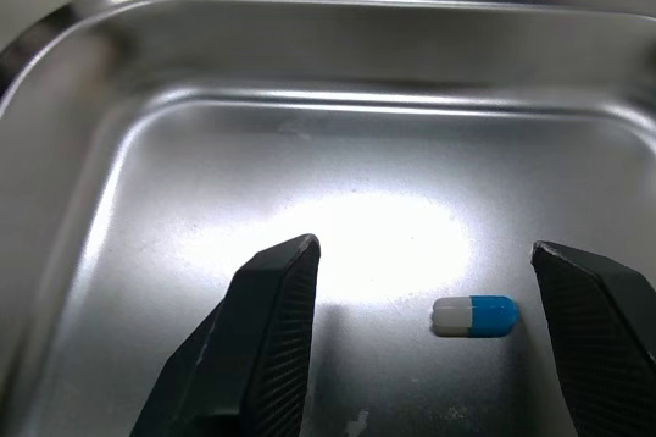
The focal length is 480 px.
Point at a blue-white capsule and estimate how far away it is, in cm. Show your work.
Location: (459, 315)
Endpoints: (433, 316), (517, 316)
Size in pixels = 517 − 433 = 84 px
Actual size ≈ 2.0 cm
Depth = focal length × actual size ÷ size in pixels = 480 × 2.0 ÷ 84 = 11.4 cm
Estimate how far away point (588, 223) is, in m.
0.130
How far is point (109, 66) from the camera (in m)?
0.134
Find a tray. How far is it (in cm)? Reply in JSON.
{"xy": [437, 126], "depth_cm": 14.1}
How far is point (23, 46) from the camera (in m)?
0.122
